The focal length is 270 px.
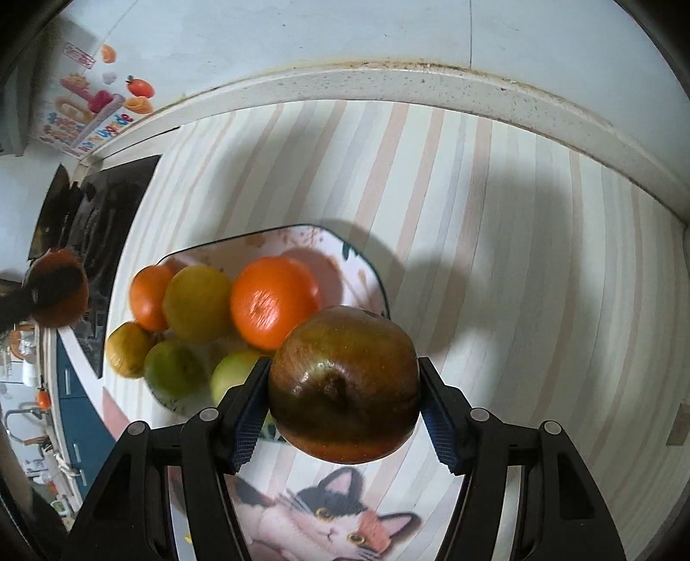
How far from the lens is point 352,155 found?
0.706 feet

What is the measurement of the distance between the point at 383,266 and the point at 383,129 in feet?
0.435

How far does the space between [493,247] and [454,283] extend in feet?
0.137

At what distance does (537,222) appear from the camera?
0.531ft

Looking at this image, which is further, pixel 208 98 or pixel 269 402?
pixel 208 98

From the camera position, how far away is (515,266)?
16.4 cm

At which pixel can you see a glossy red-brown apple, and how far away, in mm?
(345,386), 80 mm

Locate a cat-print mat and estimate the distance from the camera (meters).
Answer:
(328, 518), 0.174 meters

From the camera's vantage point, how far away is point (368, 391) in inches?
3.13

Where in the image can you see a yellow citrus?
(198,302)

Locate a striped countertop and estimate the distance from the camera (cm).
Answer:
(495, 216), 17.3 cm

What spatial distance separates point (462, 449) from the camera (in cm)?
6.1

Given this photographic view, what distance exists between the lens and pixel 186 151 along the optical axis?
29.9 cm

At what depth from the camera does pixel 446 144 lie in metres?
0.191

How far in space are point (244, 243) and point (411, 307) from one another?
140 millimetres

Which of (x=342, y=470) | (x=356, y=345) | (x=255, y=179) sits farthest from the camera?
(x=255, y=179)

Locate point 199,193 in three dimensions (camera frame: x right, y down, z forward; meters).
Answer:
(-0.172, -0.119, 0.269)

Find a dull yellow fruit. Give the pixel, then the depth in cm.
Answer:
[127,349], 18.4 cm

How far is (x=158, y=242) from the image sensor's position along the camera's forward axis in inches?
11.14

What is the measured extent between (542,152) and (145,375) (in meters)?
0.411

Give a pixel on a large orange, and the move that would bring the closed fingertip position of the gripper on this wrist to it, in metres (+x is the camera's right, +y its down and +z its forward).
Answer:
(274, 302), offset (-0.042, -0.031, 0.024)

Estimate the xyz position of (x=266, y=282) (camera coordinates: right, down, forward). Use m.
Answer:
(-0.046, -0.007, 0.155)

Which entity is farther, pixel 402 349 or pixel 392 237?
pixel 392 237
